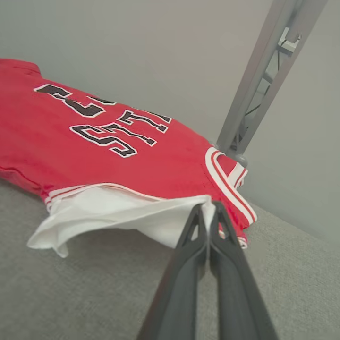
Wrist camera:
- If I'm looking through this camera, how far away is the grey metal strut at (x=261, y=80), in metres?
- 0.419m from the camera.
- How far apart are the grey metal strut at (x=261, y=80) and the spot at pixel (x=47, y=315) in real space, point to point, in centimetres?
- They're about 44.5cm apart.
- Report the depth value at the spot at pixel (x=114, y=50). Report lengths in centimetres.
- 53.6cm or so.
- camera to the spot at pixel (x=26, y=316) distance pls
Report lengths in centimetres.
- I'd say 15.5cm.
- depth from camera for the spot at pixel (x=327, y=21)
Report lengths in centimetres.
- The camera is 32.6cm from the spot at pixel (x=327, y=21).
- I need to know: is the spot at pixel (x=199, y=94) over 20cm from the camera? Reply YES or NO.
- YES.
